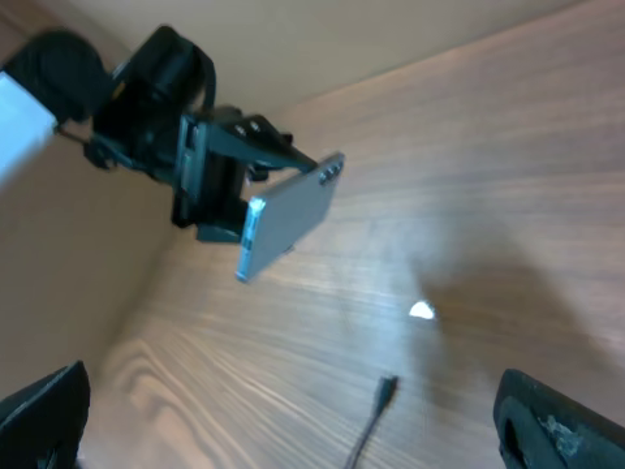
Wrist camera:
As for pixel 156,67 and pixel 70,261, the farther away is pixel 70,261.
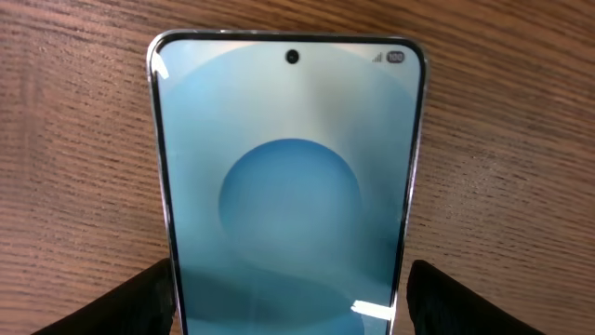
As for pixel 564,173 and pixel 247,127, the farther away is pixel 564,173.
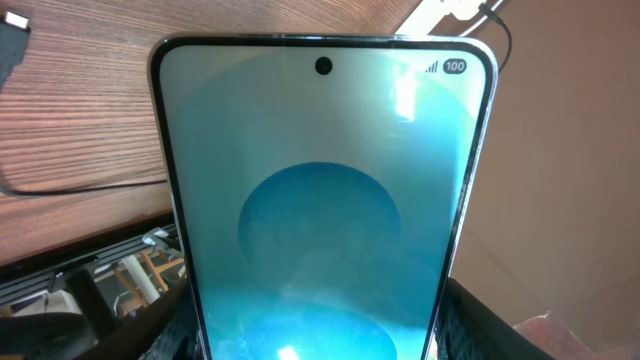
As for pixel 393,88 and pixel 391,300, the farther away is pixel 391,300.
